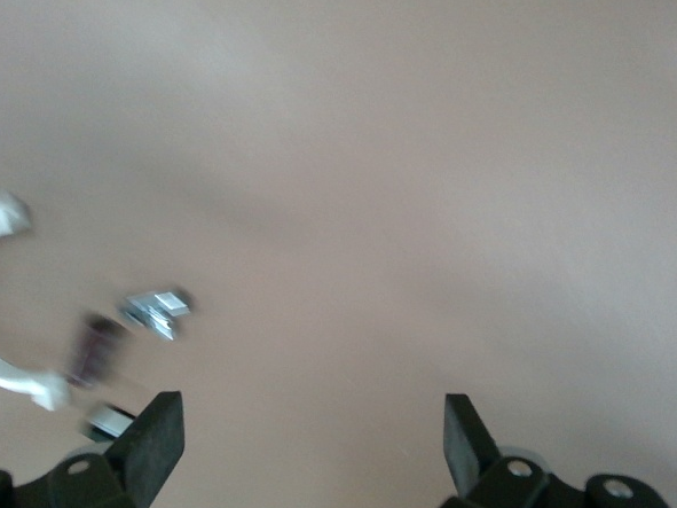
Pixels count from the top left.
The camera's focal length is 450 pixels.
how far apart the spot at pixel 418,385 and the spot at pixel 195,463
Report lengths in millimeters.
My estimate is 237 mm.
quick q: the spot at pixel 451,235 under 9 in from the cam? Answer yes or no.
No
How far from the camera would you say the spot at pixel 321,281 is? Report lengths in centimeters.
Estimated at 40.3 cm.
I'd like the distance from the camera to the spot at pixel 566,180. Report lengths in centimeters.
Looks like 37.3 cm.
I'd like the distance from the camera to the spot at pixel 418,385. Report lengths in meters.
I'd estimate 0.413 m.
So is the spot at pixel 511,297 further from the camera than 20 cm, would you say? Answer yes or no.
Yes
